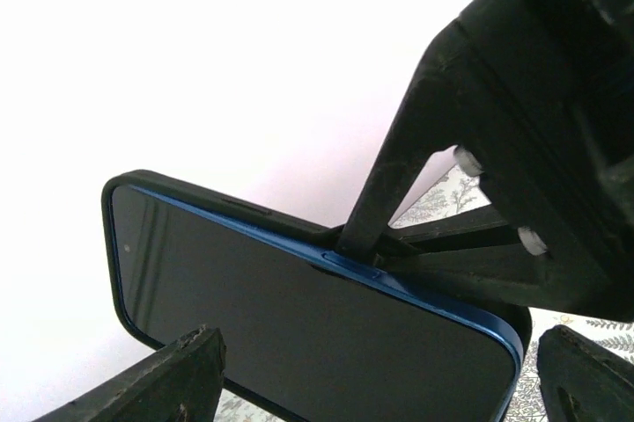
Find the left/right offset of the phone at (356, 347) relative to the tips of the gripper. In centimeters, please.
0.7 cm to the left
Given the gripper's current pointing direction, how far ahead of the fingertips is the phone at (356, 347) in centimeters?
1.9 cm
